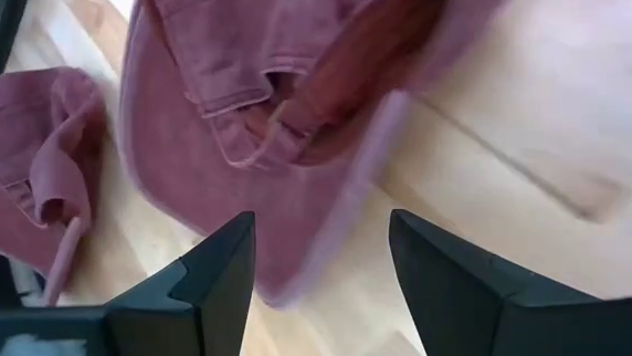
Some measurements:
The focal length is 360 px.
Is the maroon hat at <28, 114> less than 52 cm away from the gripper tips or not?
Yes.

